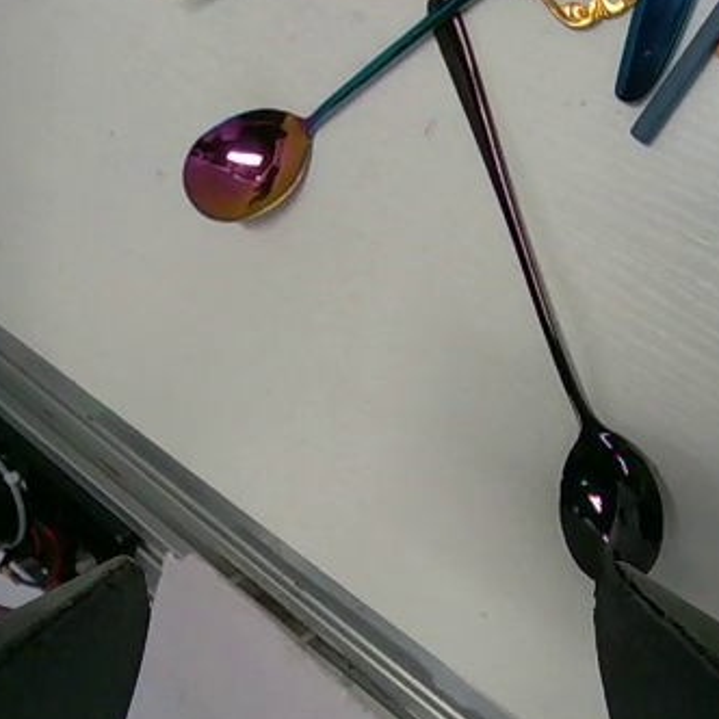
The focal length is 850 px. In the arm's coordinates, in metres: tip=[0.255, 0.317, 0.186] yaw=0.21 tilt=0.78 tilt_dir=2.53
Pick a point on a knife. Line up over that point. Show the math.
Knife: pixel (668, 16)
Going straight down, the gripper lands at: (673, 392)
Offset right in the image ≈ -0.012 m
Offset up in the image ≈ 0.112 m
Image right, in the arm's axes = (cos(yaw), sin(yaw)) = (cos(0.21), sin(0.21)) = (0.978, 0.208)
Image up, in the arm's axes = (-sin(yaw), cos(yaw)) = (-0.208, 0.978)
Move = offset right × image right + offset up × image up = -0.012 × (0.978, 0.208) + 0.112 × (-0.208, 0.978) = (-0.035, 0.107) m
Target = tip + move = (0.255, 0.317) + (-0.035, 0.107) = (0.220, 0.424) m
Length of the move = √((-0.035)² + 0.107²) = 0.113 m
Lined up before moving (within 0.02 m)? 0.113 ≥ 0.02, so no
